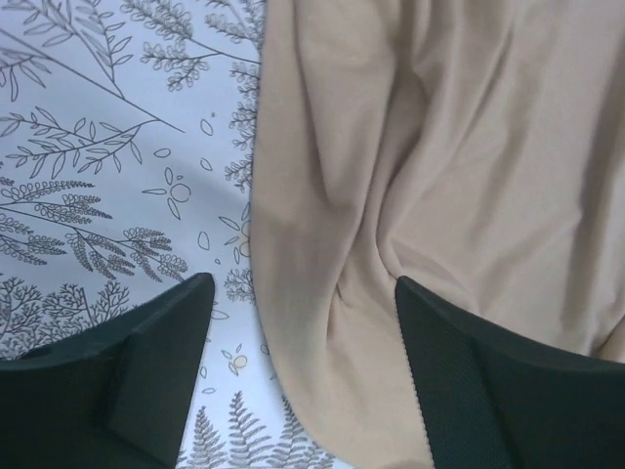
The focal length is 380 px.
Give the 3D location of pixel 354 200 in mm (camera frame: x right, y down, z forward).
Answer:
(26, -20, 202)

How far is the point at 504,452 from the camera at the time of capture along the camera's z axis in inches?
2.67

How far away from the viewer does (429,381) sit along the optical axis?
0.102m

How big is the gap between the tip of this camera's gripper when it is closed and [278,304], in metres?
0.055

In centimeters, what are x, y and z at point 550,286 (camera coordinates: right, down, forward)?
(20.7, 4.1, 31.9)

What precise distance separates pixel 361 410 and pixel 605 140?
27.6 cm

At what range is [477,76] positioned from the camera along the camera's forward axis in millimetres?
193

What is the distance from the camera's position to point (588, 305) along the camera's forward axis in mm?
362

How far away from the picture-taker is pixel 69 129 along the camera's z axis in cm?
13.7

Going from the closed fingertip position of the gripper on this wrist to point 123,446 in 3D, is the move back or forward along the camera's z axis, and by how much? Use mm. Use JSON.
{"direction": "back", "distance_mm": 73}

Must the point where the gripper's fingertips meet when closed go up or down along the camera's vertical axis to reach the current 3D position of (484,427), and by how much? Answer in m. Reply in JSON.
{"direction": "down", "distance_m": 0.018}

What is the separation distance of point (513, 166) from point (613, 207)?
0.503 feet

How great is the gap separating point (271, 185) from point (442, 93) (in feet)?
0.314

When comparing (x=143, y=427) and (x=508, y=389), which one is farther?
(x=143, y=427)

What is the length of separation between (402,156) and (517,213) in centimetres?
12.5

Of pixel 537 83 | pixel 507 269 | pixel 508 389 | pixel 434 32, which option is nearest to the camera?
pixel 508 389

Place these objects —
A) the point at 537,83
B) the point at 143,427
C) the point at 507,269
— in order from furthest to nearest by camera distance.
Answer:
the point at 507,269 → the point at 537,83 → the point at 143,427

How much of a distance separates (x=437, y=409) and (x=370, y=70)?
0.153 metres

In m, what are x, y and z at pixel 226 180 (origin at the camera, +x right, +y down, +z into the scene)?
(-0.035, -0.025, 0.169)

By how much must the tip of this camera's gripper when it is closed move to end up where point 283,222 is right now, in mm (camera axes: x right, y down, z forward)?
(-9, -26, 38)

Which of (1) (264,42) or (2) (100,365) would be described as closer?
(2) (100,365)

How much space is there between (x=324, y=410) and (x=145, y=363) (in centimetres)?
18.0

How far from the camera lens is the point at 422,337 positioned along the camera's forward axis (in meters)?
0.109

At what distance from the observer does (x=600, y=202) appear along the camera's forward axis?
0.317 meters

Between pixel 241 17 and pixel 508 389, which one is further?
pixel 241 17

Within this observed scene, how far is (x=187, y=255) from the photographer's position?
0.561ft

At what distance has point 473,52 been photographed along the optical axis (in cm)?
19.0
